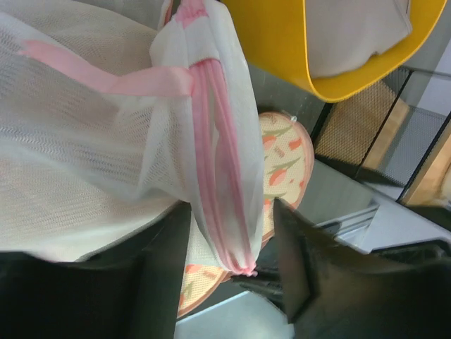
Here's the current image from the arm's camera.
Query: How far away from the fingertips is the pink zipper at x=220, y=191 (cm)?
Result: The Euclidean distance from the gripper fingertips to the pink zipper at x=220, y=191 is 2.0 cm.
